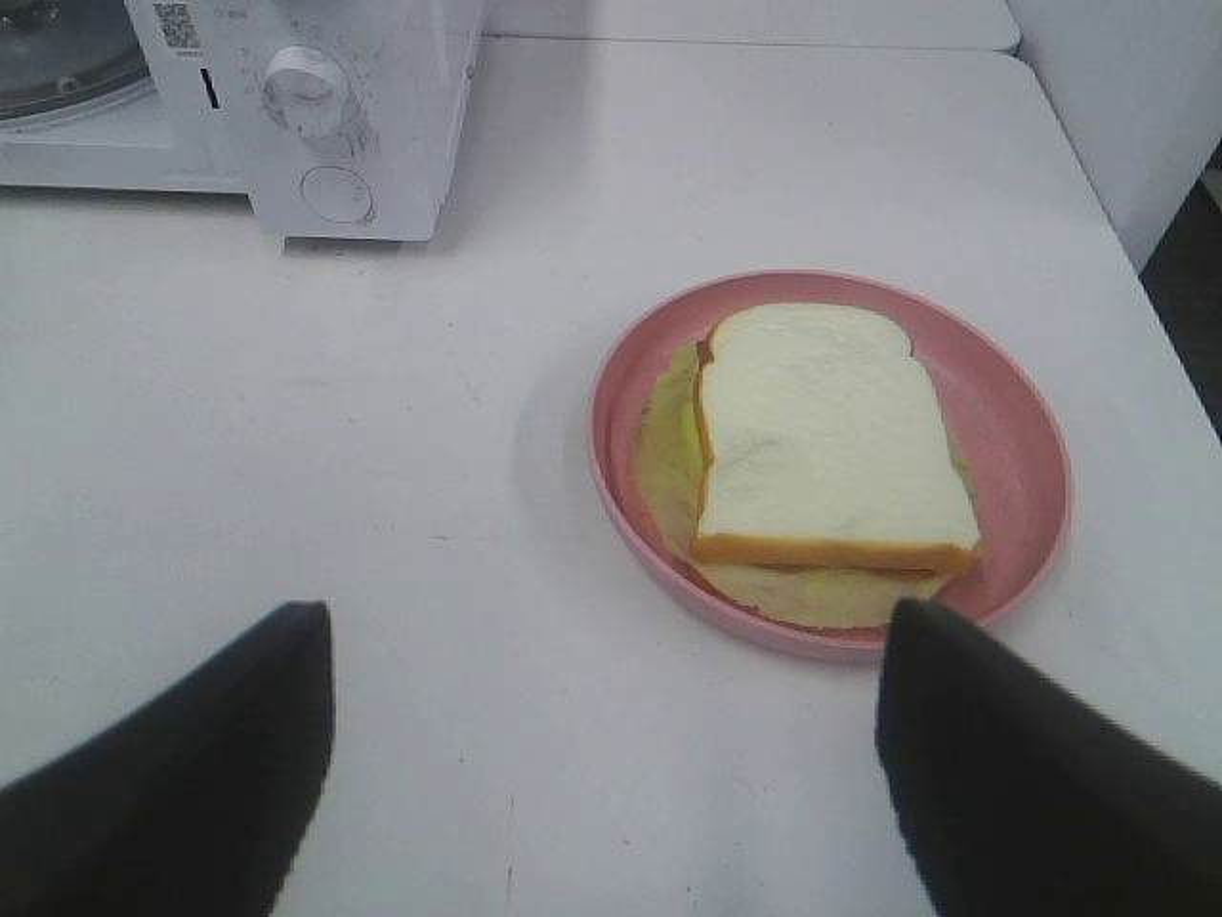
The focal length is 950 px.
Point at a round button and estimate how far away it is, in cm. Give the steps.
Position in the image: (337, 191)
Opposite edges: (302, 194), (371, 194)
Apparent size = 371 - 302 = 69 px
True size: about 3.5 cm
Distance from the camera = focal length * true size / apparent size = 950 * 3.5 / 69 = 48.2 cm
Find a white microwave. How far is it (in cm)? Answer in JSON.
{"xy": [319, 109], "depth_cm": 43.8}
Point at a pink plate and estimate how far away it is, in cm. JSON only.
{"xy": [1003, 425], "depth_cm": 45.2}
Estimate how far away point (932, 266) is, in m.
0.547
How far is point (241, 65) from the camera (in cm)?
44.0
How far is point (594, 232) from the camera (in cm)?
55.6
